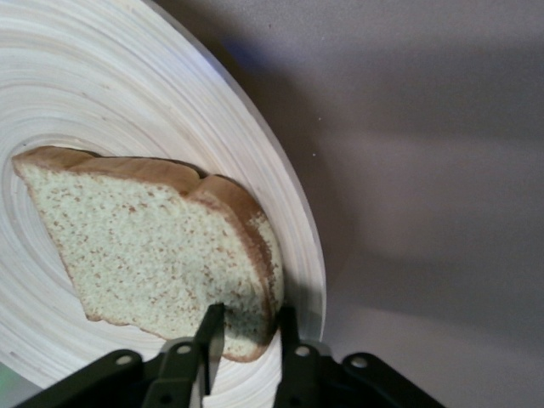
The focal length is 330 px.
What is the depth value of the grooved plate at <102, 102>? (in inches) 5.8 in
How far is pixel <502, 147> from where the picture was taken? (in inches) 5.0 in
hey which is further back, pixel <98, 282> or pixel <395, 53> pixel <98, 282>
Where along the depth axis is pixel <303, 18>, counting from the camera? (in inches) 5.0 in
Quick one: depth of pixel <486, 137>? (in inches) 5.0 in
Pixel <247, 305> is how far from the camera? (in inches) 5.8 in
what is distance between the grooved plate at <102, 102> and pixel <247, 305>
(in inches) 4.4 in
